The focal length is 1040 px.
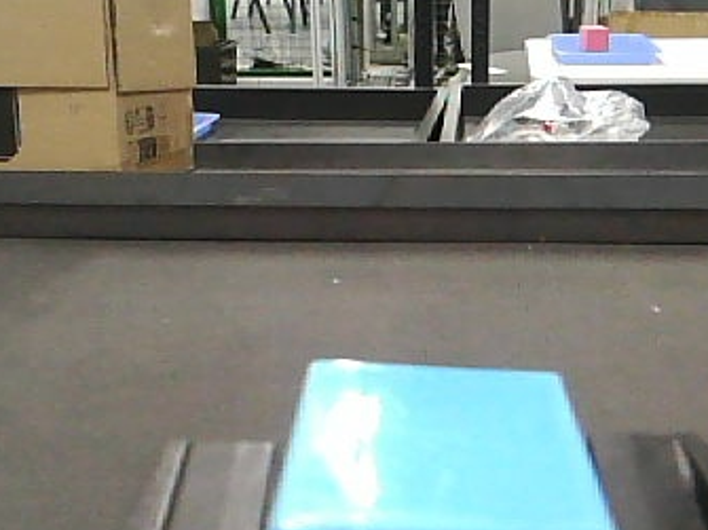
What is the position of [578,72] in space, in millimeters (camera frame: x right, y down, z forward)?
(457, -394, 2101)

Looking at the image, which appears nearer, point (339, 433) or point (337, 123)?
point (339, 433)

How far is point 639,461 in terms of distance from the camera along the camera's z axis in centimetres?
10.3

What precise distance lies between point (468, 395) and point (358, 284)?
0.880 m

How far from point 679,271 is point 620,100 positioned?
806mm

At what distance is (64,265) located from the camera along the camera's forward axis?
3.480 ft

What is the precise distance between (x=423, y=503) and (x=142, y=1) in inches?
44.38

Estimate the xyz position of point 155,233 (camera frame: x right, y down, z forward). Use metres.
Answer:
(-0.209, -0.034, 1.120)

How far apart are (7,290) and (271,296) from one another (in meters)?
0.250

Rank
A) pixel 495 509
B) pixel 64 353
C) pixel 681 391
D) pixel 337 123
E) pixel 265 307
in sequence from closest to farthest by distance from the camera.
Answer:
pixel 495 509, pixel 681 391, pixel 64 353, pixel 265 307, pixel 337 123

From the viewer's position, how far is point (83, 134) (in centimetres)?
111.2

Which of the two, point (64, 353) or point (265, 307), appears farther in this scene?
point (265, 307)

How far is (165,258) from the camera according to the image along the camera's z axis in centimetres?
107.0

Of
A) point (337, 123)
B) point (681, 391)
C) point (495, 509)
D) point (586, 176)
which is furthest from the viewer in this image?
point (337, 123)

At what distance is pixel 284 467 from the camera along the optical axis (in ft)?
0.308

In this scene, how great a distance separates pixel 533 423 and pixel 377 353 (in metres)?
0.748

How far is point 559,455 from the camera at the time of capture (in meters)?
0.096

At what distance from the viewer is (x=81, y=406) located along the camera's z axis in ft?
2.592

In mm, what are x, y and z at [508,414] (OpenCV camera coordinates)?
(15, 15, 102)

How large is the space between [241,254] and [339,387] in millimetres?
970

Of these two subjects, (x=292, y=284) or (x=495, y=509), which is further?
(x=292, y=284)

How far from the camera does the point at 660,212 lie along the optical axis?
40.67 inches

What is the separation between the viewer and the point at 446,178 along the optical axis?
104.2cm
